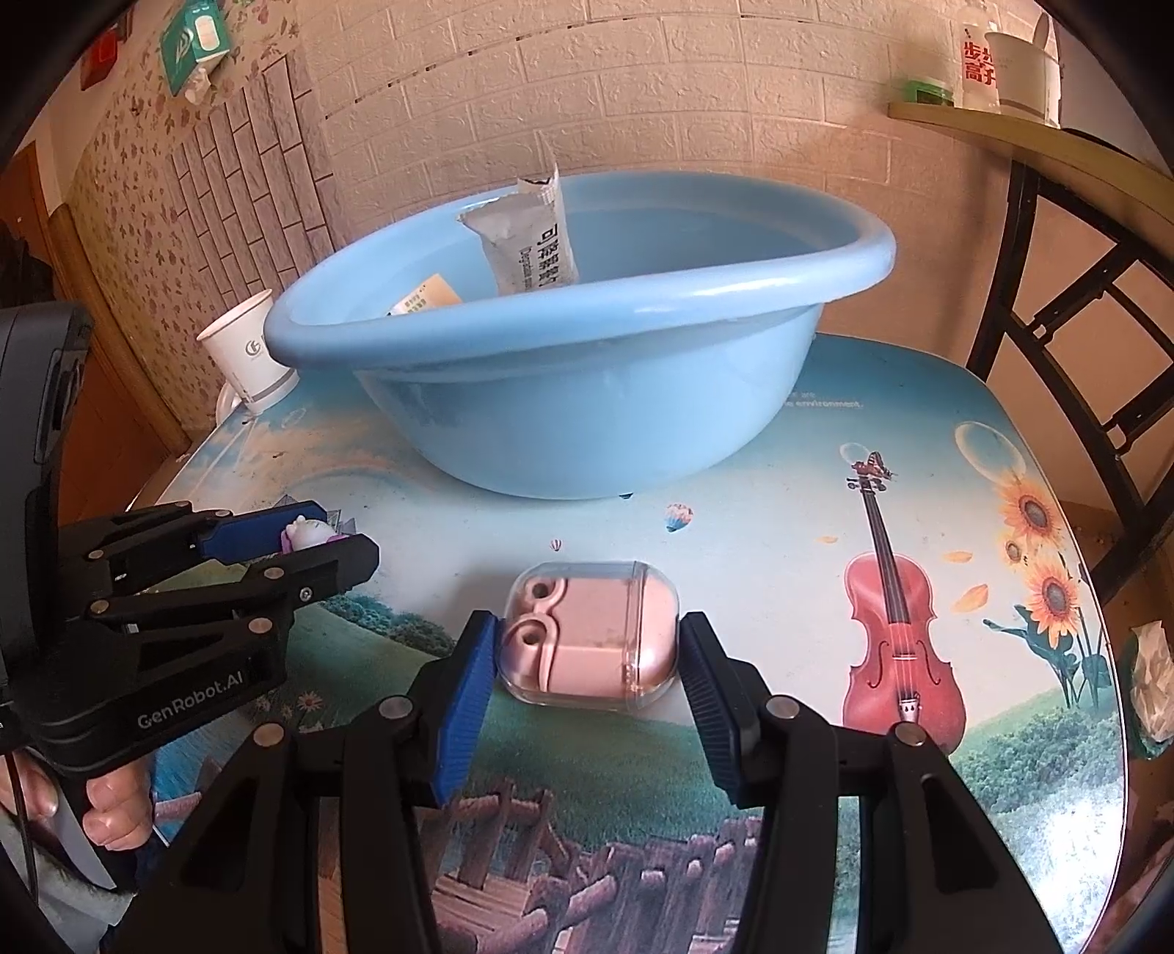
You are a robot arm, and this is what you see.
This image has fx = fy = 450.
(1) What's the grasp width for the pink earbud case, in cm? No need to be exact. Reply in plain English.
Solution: The pink earbud case: about 4 cm.
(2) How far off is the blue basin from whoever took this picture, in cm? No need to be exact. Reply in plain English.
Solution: Roughly 11 cm from the viewpoint.
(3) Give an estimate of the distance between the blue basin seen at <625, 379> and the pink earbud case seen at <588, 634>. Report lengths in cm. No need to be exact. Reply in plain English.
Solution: About 6 cm, straight-line.
